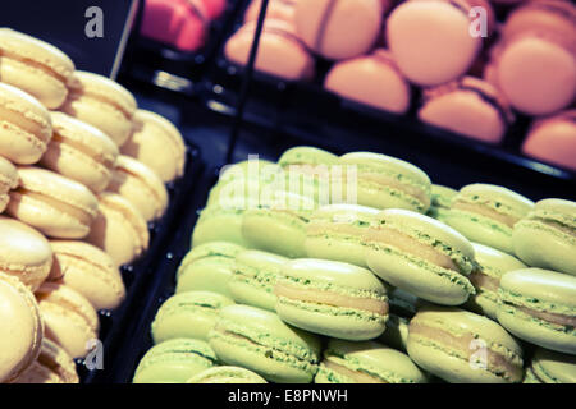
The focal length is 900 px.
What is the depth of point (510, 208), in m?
0.401
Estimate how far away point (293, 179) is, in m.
0.448
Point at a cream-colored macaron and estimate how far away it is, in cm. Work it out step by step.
Location: (53, 203)
Endpoints: (18, 188), (92, 220)
Size in the image = √((92 − 18)² + (220 − 188)²) = 81 px
True size ≈ 3.9 cm
Distance from the camera = focal length × true size ÷ size in the image = 900 × 3.9 ÷ 81 = 43.3 cm
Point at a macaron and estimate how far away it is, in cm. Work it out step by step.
Location: (464, 347)
Endpoints: (408, 329), (522, 370)
Size in the image = √((522 − 408)² + (370 − 329)²) = 121 px
True size ≈ 4.8 cm
Distance from the camera = focal length × true size ÷ size in the image = 900 × 4.8 ÷ 121 = 35.7 cm
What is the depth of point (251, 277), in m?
0.403
